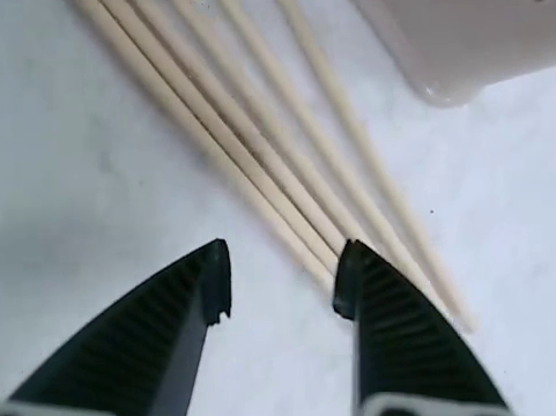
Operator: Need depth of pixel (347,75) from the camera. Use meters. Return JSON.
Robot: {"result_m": 0.210}
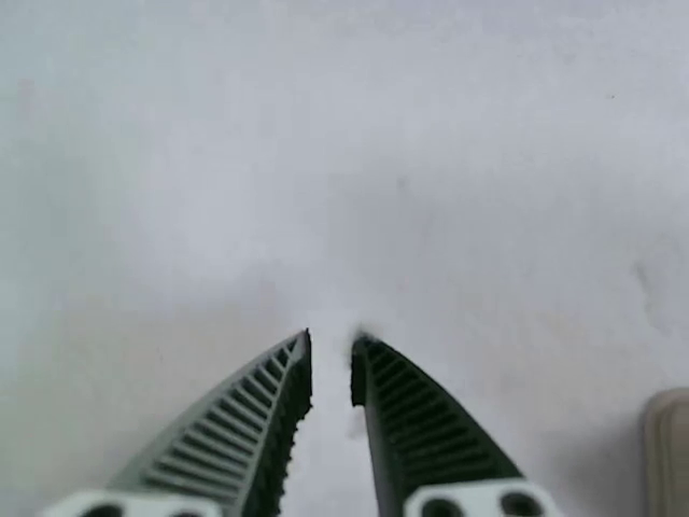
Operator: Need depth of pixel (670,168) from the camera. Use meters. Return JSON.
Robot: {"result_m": 0.192}
